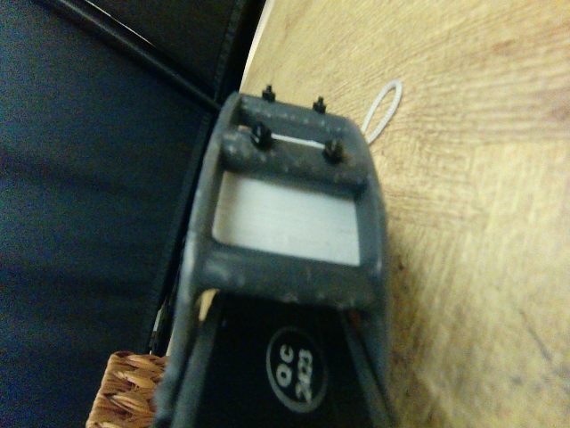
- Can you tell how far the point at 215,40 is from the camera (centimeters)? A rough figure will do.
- About 59 cm from the camera.
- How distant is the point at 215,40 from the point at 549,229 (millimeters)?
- Close to 673 mm.
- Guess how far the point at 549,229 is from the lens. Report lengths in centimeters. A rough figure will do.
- Somewhere near 4 cm.
